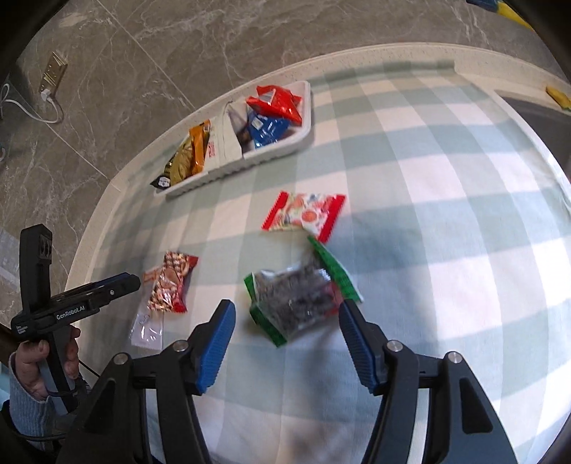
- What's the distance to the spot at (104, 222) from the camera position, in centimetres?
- 52.2 cm
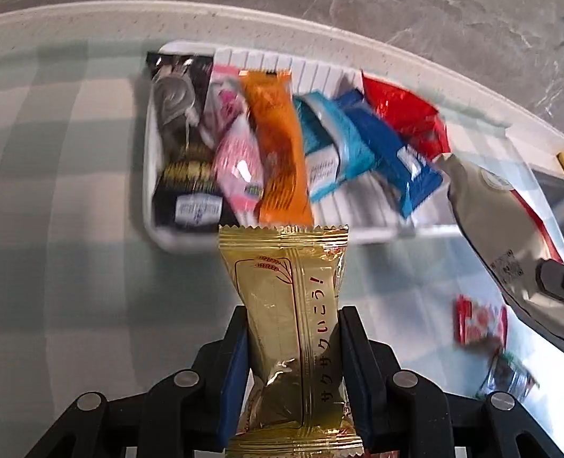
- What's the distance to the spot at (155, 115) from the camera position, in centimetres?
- 20.1 cm
